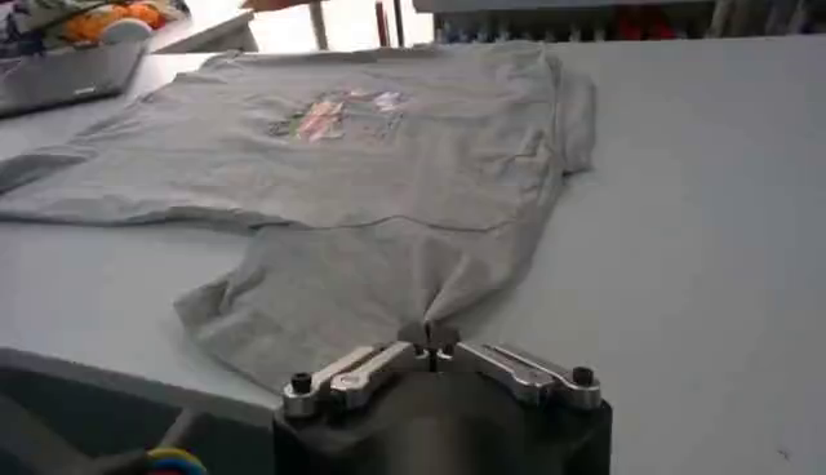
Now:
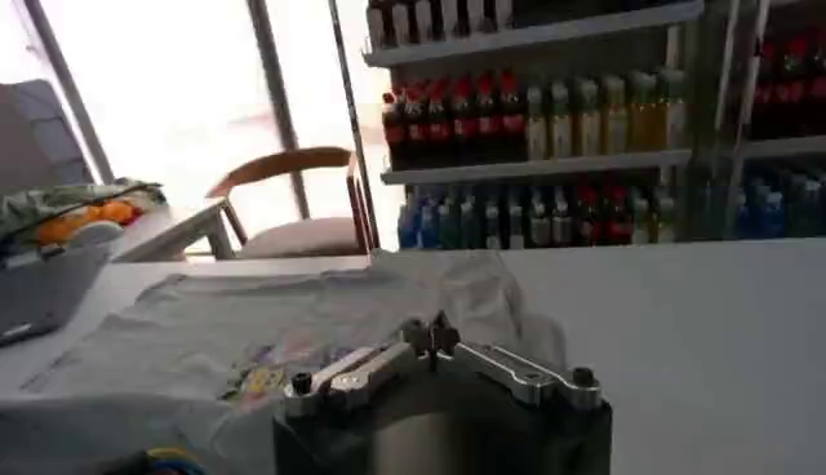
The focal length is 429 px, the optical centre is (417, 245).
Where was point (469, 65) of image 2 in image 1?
out of view
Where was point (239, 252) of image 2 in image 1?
hidden
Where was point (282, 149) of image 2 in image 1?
out of view
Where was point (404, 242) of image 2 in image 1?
hidden
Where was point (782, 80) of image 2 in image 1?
out of view
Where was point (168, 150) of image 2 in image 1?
out of view
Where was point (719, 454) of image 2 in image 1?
[744, 144]
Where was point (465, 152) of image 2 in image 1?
out of view
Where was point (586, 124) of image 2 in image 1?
out of view
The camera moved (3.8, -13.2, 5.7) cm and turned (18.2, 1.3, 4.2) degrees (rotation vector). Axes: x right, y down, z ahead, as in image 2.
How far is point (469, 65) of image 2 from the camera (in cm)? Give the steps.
Match in image 1: out of view, so can't triangulate
Estimated depth ≈ 147.3 cm
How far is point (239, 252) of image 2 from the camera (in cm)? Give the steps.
Match in image 1: hidden, so can't triangulate
Estimated depth ≈ 163.9 cm
